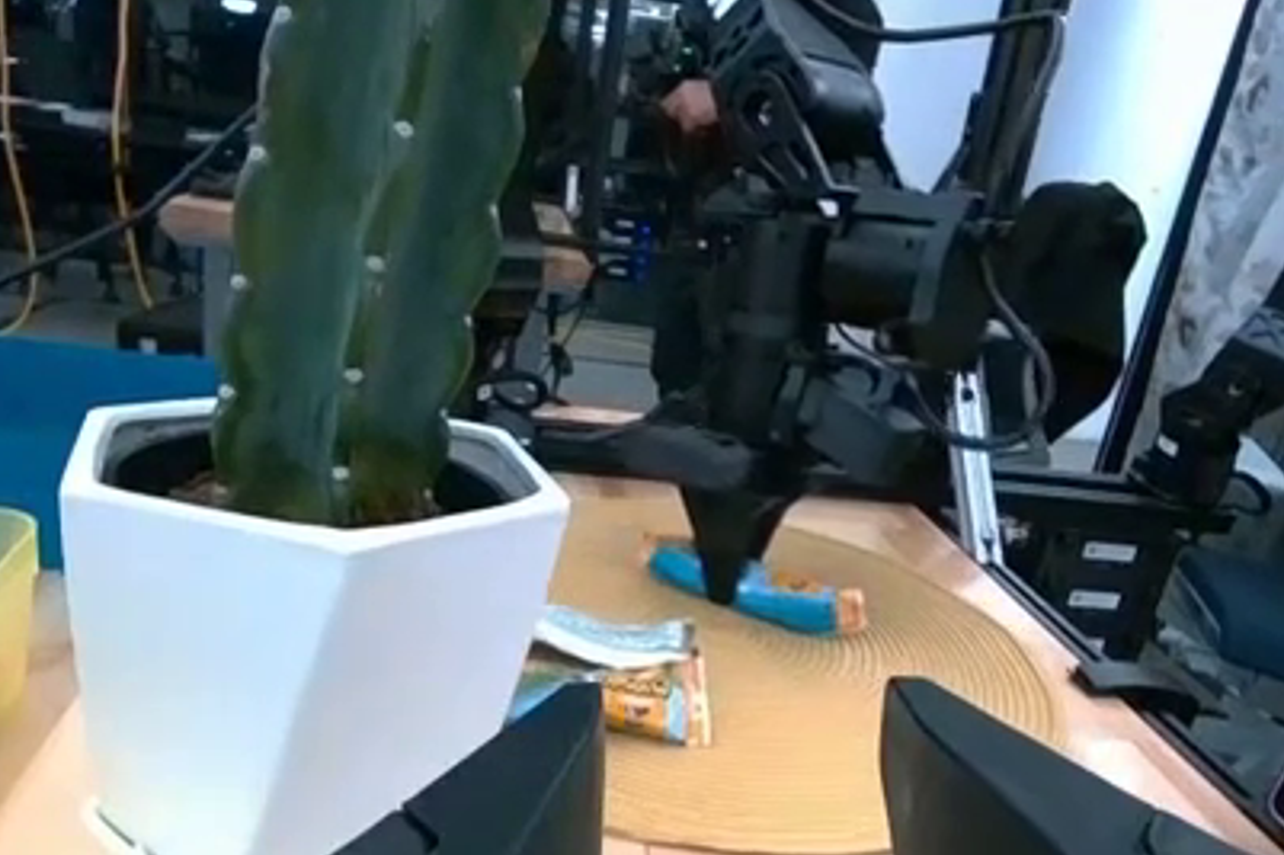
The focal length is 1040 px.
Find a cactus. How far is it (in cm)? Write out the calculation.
Position in the image: (405, 40)
Edge pixels: (234, 209), (499, 258)
Size in pixels = √((499 − 234)² + (258 − 209)²) = 269 px
True size ≈ 6.7 cm
Depth = focal length × true size / size in pixels = 1040 × 6.7 / 269 = 25.9 cm
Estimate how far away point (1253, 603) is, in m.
1.802
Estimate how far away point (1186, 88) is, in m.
3.071
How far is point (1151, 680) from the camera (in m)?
0.561
